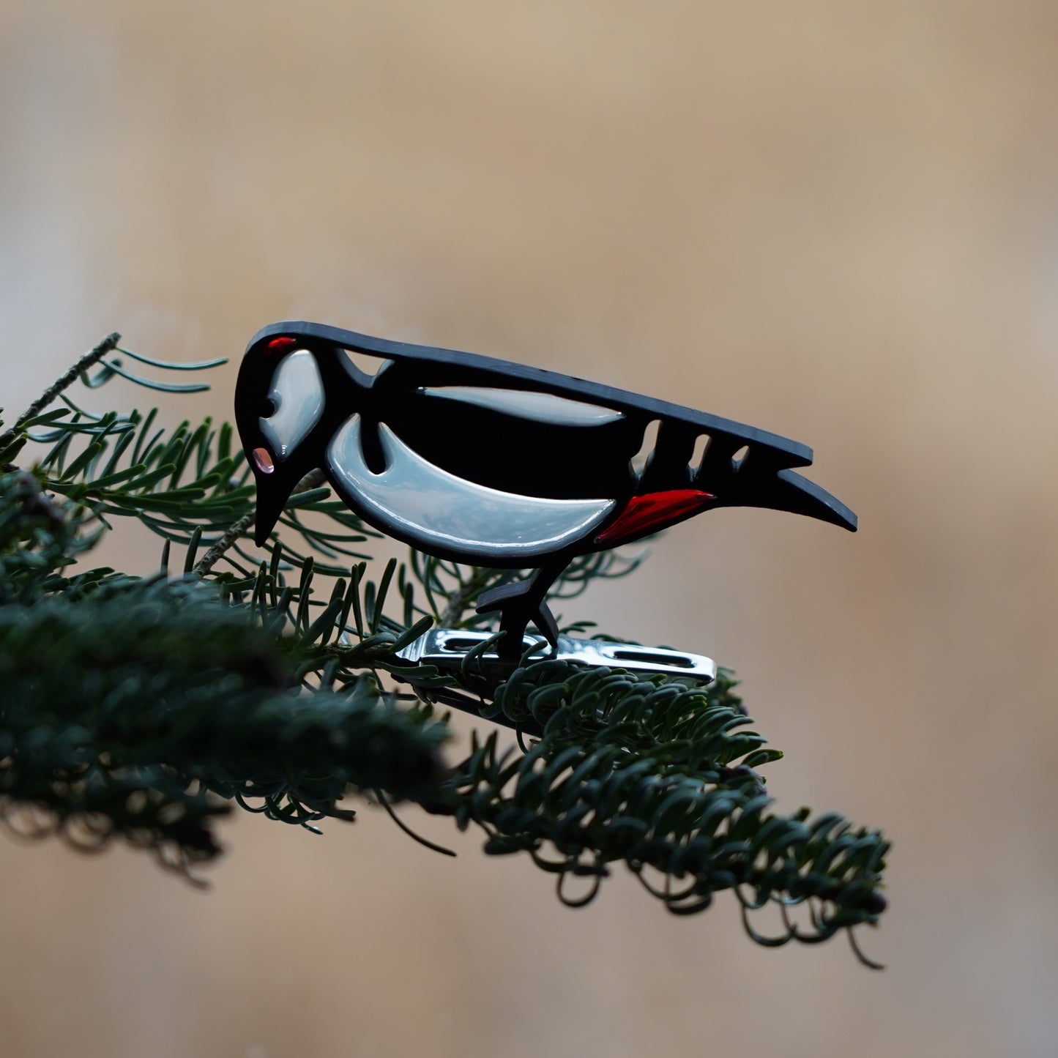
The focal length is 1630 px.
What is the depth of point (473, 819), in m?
0.186
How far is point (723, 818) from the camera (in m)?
0.184
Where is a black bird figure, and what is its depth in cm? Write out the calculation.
Position in the image: (497, 458)
Endpoints: (235, 411), (853, 518)
Span in the image = √((853 − 235)² + (518 − 411)²) = 627 px
True span ≈ 9.2 cm
Depth = focal length × true span / span in the image = 1630 × 9.2 / 627 = 23.9 cm
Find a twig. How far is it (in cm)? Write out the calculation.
Position in the image: (247, 523)
Endpoints: (192, 570), (321, 470)
Span in the image = √((321 − 192)² + (570 − 470)²) = 163 px
True span ≈ 2.5 cm
Depth = focal length × true span / span in the image = 1630 × 2.5 / 163 = 25.0 cm
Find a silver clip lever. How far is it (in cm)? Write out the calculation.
Position in the image: (570, 651)
Endpoints: (404, 648), (715, 663)
Span in the image = √((715 − 404)² + (663 − 648)²) = 311 px
True span ≈ 4.7 cm
Depth = focal length × true span / span in the image = 1630 × 4.7 / 311 = 24.6 cm
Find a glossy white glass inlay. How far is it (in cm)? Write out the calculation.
Position in the image: (456, 501)
Endpoints: (329, 463), (583, 535)
Span in the image = √((583 − 329)² + (535 − 463)²) = 264 px
True span ≈ 4.0 cm
Depth = focal length × true span / span in the image = 1630 × 4.0 / 264 = 24.7 cm
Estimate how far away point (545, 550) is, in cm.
24.4
